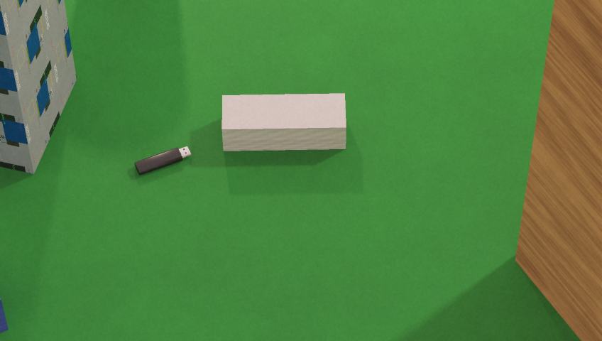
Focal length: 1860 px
How long does the block located at x=284, y=122 measure from end to end? Report lengths in feet. -> 0.3 ft.
How far away does the block located at x=284, y=122 sit from the point where this was shot? Report lengths in feet. -> 4.3 ft.
